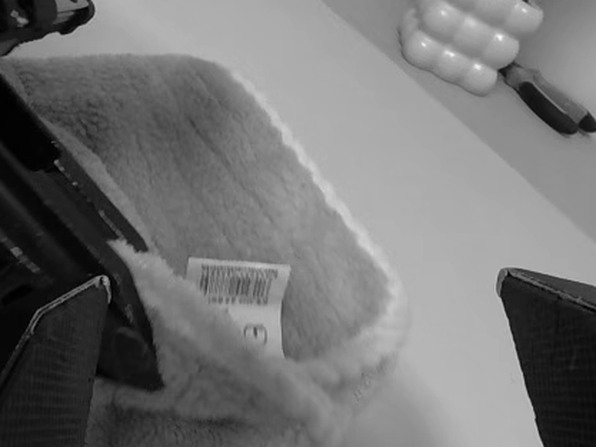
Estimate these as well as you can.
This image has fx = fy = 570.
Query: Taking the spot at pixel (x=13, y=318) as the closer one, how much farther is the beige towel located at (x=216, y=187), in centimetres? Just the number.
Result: 12.2
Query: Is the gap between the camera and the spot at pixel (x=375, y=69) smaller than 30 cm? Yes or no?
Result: No.
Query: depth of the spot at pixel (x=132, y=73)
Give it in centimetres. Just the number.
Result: 18.7
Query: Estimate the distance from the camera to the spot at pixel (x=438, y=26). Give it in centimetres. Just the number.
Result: 46.7
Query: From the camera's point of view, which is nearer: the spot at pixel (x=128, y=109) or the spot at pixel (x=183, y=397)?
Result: spot at pixel (x=183, y=397)
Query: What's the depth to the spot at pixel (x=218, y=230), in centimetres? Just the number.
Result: 18.8
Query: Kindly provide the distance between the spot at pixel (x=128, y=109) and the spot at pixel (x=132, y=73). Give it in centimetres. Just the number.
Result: 1.2
